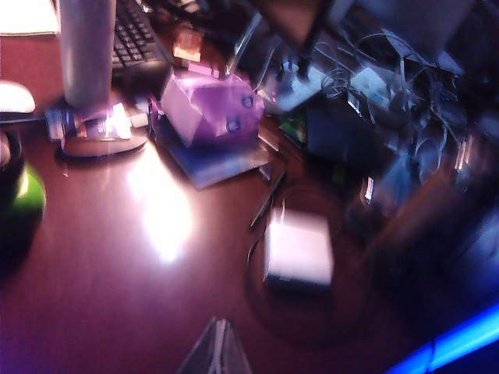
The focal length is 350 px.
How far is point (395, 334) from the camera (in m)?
0.425
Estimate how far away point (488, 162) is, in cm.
38.3
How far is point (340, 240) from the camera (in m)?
0.509
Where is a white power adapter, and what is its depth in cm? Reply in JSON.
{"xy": [299, 249], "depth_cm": 43.5}
